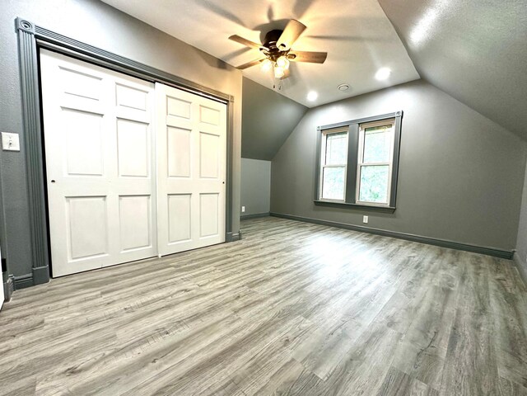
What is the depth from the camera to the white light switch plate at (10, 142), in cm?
161.7
